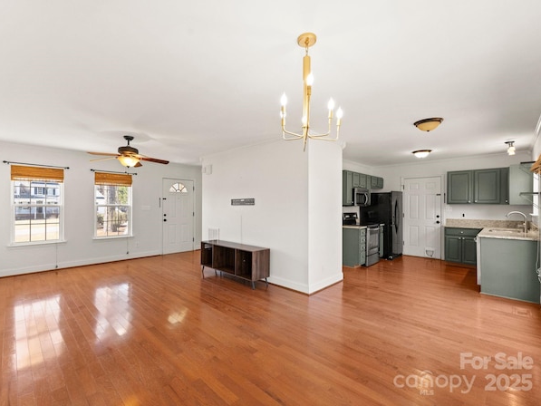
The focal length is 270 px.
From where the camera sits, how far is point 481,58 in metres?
2.13

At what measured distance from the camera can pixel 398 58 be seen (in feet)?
6.97

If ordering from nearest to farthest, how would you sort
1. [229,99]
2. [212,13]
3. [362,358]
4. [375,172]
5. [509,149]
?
[212,13] < [362,358] < [229,99] < [509,149] < [375,172]

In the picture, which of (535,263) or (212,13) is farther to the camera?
(535,263)

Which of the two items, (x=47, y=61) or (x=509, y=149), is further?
(x=509, y=149)

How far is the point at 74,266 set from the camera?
575 centimetres

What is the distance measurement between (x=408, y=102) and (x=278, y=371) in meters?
3.03

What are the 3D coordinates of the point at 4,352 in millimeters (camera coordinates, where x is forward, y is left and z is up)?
(2493, 2535, -1422)

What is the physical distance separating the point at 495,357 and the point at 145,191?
7.15 metres

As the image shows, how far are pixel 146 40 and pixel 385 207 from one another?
6474 millimetres

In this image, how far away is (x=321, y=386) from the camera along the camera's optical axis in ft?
6.81

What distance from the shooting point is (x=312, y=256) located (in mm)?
4300

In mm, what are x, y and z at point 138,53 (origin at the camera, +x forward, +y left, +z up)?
(2013, 1008, 1139)

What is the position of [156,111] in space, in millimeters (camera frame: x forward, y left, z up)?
(3286, 1417, 1126)

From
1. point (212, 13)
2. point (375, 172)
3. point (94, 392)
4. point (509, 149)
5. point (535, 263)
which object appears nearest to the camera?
point (212, 13)

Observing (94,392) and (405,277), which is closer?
(94,392)

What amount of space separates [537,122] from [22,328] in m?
6.94

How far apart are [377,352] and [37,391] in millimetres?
2828

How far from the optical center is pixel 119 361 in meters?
2.37

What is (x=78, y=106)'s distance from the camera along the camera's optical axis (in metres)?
3.07

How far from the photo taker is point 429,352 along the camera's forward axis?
258 centimetres

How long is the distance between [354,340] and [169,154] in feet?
17.0

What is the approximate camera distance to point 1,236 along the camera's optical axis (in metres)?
4.93
